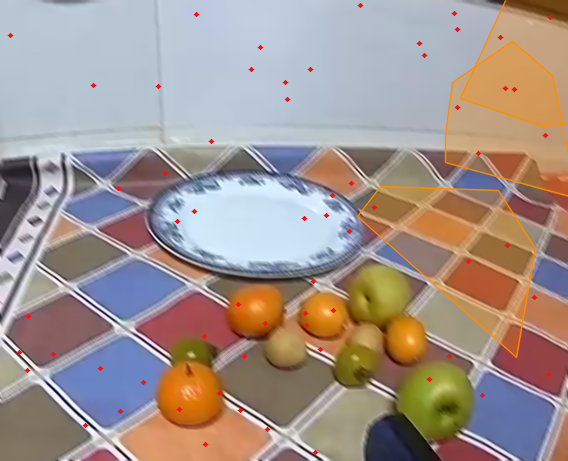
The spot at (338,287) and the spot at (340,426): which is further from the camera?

the spot at (338,287)

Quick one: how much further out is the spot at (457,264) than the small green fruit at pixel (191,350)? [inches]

6.9 inches

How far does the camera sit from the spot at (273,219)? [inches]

21.0 inches

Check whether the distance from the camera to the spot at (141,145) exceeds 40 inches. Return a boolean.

false

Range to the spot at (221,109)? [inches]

23.9 inches

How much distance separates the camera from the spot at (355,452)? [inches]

11.3 inches

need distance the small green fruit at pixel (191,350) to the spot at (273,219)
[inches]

9.4 inches

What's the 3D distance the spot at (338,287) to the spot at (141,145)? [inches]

12.1 inches

